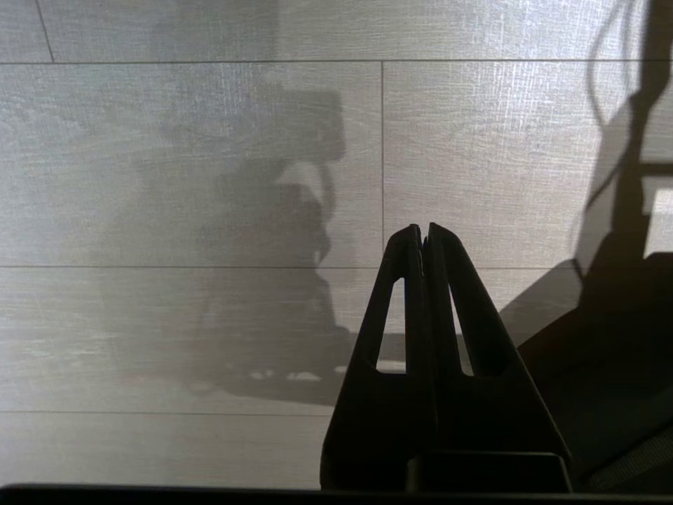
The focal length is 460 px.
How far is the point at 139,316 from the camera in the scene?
514 mm

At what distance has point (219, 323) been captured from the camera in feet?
1.65

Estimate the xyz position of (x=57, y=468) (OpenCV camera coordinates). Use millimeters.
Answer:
(-367, 287, 639)

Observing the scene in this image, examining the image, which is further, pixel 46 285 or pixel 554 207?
pixel 46 285

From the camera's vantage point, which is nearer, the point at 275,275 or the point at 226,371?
the point at 275,275

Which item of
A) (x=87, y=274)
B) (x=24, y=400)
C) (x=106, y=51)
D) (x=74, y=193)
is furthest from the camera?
(x=24, y=400)

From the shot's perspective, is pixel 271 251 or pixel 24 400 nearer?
pixel 271 251

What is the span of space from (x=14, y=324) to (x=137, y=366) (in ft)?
0.46

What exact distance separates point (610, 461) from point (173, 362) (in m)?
0.44

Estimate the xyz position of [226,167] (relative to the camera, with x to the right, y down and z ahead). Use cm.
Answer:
(-9.9, -7.9, 43.4)

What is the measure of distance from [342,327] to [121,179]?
0.845 ft

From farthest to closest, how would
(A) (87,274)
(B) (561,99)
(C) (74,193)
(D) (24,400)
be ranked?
(D) (24,400) > (A) (87,274) > (C) (74,193) > (B) (561,99)

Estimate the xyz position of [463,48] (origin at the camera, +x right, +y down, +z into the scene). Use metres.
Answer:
(0.104, -0.168, 0.369)

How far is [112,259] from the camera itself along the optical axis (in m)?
0.49

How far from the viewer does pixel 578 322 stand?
0.45 metres

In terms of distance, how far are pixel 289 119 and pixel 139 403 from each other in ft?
1.28

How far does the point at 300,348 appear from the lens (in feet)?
1.66

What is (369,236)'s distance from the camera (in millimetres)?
444

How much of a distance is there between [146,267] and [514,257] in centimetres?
37.1

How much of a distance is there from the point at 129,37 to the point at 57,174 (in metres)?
0.15

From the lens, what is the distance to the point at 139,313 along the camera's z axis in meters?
0.51

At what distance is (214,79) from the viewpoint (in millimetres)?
405

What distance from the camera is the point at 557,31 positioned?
35.4cm
